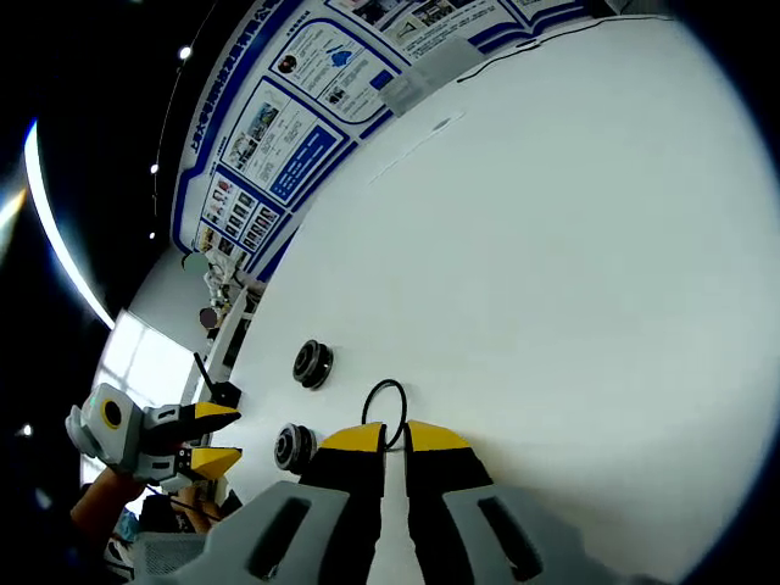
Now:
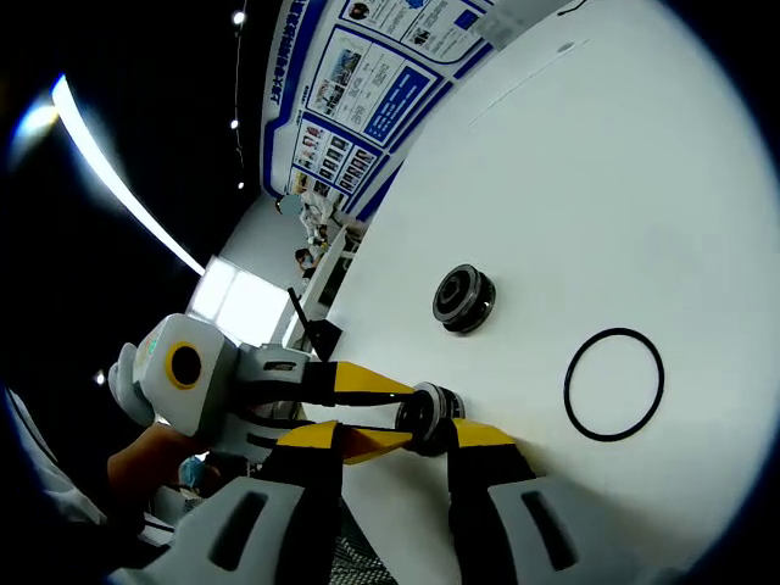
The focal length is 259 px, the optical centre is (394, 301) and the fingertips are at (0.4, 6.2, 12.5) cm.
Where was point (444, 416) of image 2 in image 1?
[298, 442]
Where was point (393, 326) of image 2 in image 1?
[275, 385]
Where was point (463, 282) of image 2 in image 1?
[309, 352]
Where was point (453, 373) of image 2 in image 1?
[307, 416]
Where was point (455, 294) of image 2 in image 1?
[303, 361]
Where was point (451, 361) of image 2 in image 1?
[305, 408]
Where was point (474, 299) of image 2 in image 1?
[315, 363]
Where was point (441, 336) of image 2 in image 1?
[299, 391]
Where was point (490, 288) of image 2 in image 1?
[328, 355]
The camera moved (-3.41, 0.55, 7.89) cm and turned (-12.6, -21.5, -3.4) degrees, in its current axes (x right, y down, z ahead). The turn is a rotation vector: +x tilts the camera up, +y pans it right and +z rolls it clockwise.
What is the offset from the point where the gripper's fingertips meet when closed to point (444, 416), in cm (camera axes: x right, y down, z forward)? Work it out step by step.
Match in image 1: (298, 442)
Lens distortion: too large to triangulate
Depth ~ 12.2 cm
Right of the camera ~ 2.5 cm
Down from the camera ~ 5.9 cm
From the fingertips = (right, down, depth) - fingertips = (2.5, 5.9, 12.2) - (0.4, 6.2, 12.5) = (2.1, -0.3, -0.3) cm
Between the fingers? maybe
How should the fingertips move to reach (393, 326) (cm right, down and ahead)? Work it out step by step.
Match in image 1: (275, 385)
Lens distortion: too large to triangulate
Depth ~ 26.8 cm
Right of the camera = (x - centre x) * depth / focal length = (393 - 394) * 26.8 / 259 = -0.1 cm
Down from the camera = (y - centre y) * depth / focal length = (326 - 301) * 26.8 / 259 = 2.6 cm
From the fingertips = (right, down, depth) - fingertips = (-0.1, 2.6, 26.8) - (0.4, 6.2, 12.5) = (-0.5, -3.6, 14.3) cm
Between the fingers? no
